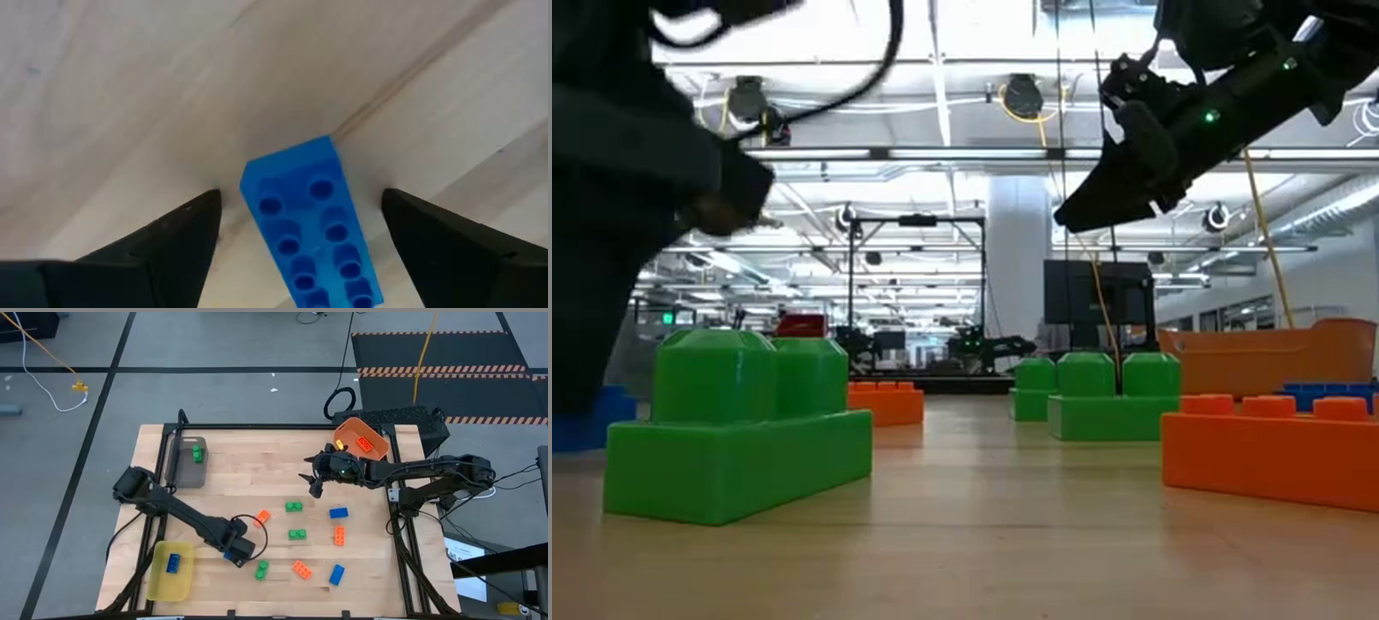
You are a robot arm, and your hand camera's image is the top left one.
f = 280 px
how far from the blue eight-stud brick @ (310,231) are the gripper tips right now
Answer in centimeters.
1.9 centimeters

